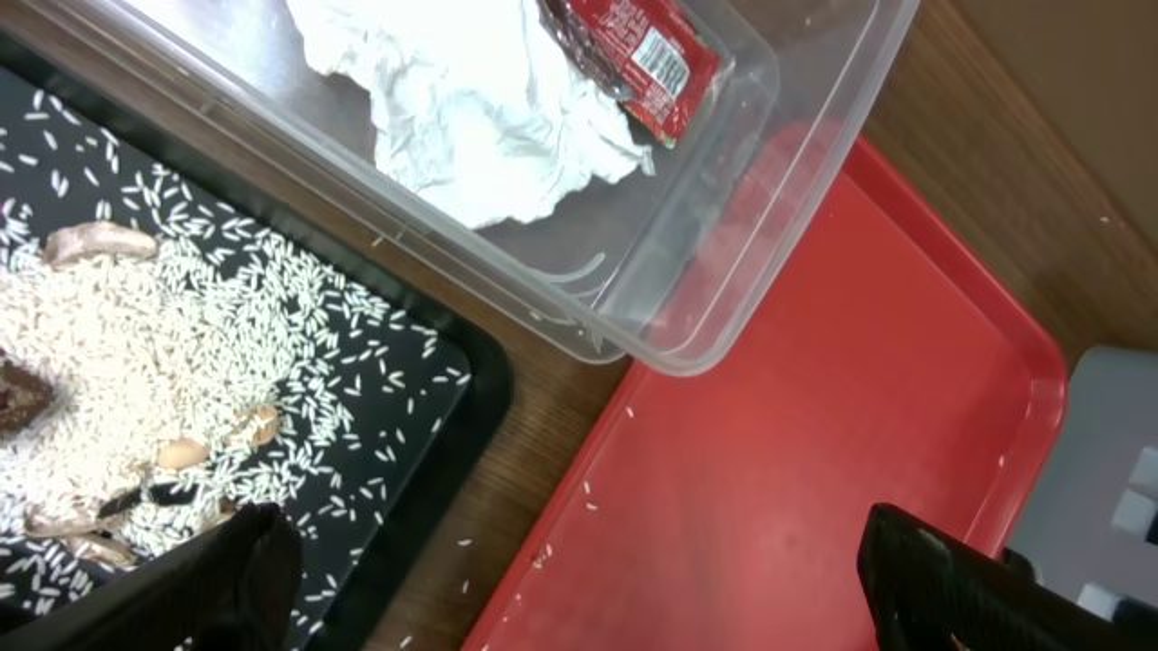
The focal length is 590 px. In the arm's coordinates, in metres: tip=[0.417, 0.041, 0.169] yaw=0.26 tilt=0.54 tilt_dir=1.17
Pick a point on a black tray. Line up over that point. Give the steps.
Black tray: pixel (460, 407)
Going straight down, the gripper lands at: (438, 386)
Offset right in the image ~ 0.010 m
Offset up in the image ~ -0.010 m
Image right, in the arm's axes = (cos(yaw), sin(yaw)) = (cos(0.26), sin(0.26)) = (0.966, 0.257)
Image up, in the arm's axes = (-sin(yaw), cos(yaw)) = (-0.257, 0.966)
Move = offset right * image right + offset up * image up = 0.010 * (0.966, 0.257) + (-0.010) * (-0.257, 0.966) = (0.012, -0.007) m
Target = tip + move = (0.417, 0.041) + (0.012, -0.007) = (0.429, 0.034) m
Distance to move = sqrt(0.012**2 + (-0.007)**2) = 0.014 m
Lined up already (within 0.02 m)? 0.014 < 0.02, so yes
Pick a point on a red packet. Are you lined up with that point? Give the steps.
Red packet: pixel (645, 35)
Going straight down, the gripper lands at: (438, 386)
Offset right in the image ~ 0.087 m
Offset up in the image ~ 0.159 m
Image right, in the arm's axes = (cos(yaw), sin(yaw)) = (cos(0.26), sin(0.26)) = (0.966, 0.257)
Image up, in the arm's axes = (-sin(yaw), cos(yaw)) = (-0.257, 0.966)
Move = offset right * image right + offset up * image up = 0.087 * (0.966, 0.257) + 0.159 * (-0.257, 0.966) = (0.043, 0.176) m
Target = tip + move = (0.417, 0.041) + (0.043, 0.176) = (0.460, 0.217) m
Distance to move = sqrt(0.043**2 + 0.176**2) = 0.181 m
Lined up (within 0.02 m)? 0.181 >= 0.02, so no
